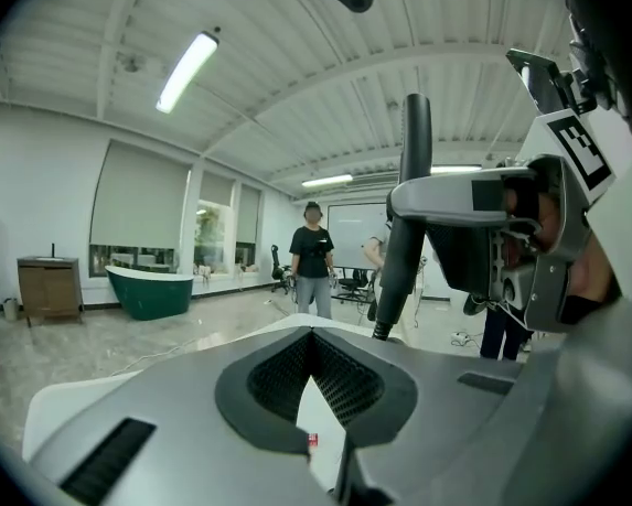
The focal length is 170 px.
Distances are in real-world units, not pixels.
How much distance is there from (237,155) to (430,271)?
4.78 meters

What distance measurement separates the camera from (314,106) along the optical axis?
169.6 cm

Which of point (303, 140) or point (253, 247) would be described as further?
point (253, 247)

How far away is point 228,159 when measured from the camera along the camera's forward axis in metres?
2.81

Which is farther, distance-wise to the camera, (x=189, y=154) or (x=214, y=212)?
(x=214, y=212)

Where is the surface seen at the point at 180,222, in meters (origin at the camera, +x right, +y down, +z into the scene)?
(-2.400, -0.531, 2.407)

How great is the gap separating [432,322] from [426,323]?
141mm

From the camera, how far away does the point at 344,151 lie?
2719 millimetres

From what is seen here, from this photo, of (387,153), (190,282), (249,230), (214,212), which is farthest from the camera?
(249,230)

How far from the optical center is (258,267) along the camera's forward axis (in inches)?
156.04

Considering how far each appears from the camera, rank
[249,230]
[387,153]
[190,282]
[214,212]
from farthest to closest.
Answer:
[249,230] → [214,212] → [387,153] → [190,282]

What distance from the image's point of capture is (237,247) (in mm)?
3594

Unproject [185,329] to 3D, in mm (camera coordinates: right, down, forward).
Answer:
(-1521, 920, 1561)

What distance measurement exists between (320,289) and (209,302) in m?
2.10

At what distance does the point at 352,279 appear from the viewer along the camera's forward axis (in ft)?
11.80

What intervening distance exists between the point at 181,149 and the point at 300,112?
2.17 meters

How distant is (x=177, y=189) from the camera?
2259mm

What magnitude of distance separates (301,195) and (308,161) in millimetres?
1636

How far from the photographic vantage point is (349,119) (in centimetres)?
191.0

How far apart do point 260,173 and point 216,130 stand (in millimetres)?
1576

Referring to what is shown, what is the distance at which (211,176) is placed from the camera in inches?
108.83

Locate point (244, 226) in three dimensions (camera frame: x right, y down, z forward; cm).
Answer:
(-168.0, -61.7, 366.9)
